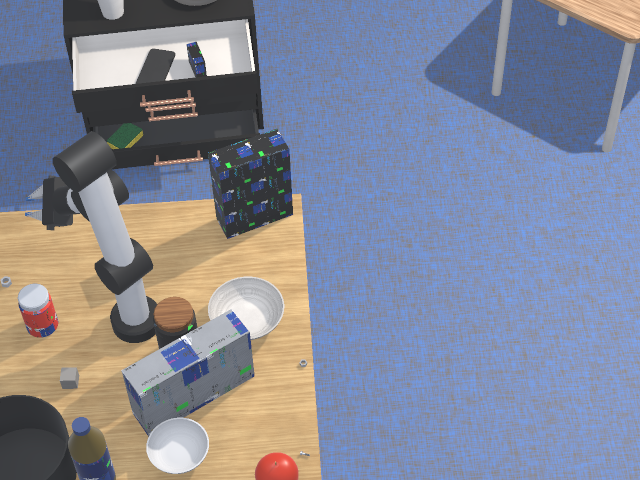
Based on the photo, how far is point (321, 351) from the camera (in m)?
3.426

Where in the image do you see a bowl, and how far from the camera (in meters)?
(249, 304), 2.617 meters

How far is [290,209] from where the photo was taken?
2740 millimetres

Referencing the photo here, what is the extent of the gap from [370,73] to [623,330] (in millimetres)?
1147

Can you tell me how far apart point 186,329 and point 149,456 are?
24.0 centimetres

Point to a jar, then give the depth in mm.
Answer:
(37,310), 2510 mm

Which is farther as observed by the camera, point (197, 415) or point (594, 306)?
point (594, 306)

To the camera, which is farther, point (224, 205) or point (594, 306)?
point (594, 306)

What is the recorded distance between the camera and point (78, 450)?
2.256 m

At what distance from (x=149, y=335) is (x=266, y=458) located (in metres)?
0.384

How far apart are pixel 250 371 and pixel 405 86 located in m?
1.712

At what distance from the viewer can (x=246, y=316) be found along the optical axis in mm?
2599

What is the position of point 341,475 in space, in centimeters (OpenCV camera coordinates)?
(5.2, 57.2, 320.6)

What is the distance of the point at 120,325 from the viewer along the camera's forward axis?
100.58 inches

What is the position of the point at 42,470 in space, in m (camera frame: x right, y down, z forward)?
(-0.505, 0.419, 2.401)

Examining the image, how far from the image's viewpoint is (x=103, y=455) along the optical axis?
2289 mm

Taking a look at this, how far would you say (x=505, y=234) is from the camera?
3648 millimetres

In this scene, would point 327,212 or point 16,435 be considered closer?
point 16,435

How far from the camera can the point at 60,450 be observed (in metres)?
2.425
